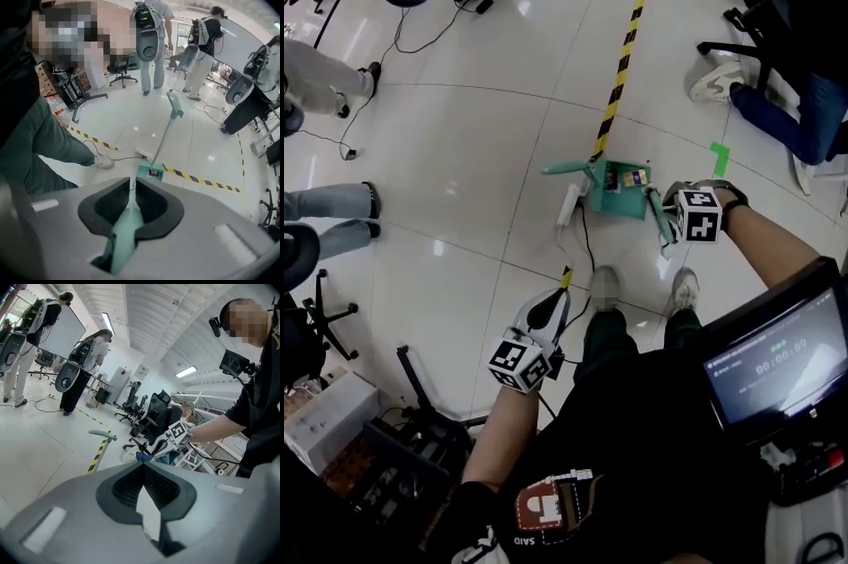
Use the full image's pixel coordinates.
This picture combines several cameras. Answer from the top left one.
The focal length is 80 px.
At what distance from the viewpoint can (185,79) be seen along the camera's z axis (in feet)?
6.423

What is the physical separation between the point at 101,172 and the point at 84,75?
2.291m

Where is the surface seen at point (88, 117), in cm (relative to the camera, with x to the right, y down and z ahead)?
(-81.4, -35.1, 113.5)

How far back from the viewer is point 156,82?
147.0 cm

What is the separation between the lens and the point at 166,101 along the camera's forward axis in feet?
4.245

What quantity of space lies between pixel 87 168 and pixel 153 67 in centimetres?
384.4

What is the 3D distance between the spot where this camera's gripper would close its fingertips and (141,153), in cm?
70.4

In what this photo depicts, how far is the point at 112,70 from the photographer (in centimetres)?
133.5

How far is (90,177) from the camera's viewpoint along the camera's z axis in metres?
0.700

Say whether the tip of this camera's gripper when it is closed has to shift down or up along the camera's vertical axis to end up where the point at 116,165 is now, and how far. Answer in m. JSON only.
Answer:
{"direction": "down", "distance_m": 0.201}

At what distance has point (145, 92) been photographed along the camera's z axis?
1.405m

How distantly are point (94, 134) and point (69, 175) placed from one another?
58.2 centimetres

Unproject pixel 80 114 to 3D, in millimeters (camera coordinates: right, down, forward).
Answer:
(-1027, -443, 1192)

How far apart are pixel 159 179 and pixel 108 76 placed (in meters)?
2.553

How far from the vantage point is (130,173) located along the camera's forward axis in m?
0.735

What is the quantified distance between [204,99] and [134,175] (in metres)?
1.947

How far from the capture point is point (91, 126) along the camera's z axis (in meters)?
1.043

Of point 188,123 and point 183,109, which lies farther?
point 183,109

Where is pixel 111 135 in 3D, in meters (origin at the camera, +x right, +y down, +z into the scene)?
(-0.337, -0.049, 0.950)

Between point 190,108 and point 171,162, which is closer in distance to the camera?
point 171,162

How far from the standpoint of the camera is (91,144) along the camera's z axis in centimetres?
89.5

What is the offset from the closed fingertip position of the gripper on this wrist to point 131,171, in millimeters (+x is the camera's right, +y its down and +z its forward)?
(-67, 245, 637)

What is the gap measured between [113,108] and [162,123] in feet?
2.546

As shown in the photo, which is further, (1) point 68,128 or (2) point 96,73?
(2) point 96,73

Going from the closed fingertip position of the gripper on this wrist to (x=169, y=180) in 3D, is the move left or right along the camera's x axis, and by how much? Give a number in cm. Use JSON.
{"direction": "right", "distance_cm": 29.1}

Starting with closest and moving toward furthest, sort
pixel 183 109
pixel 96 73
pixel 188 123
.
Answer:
pixel 188 123 → pixel 183 109 → pixel 96 73

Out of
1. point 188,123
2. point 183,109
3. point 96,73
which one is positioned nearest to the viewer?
point 188,123
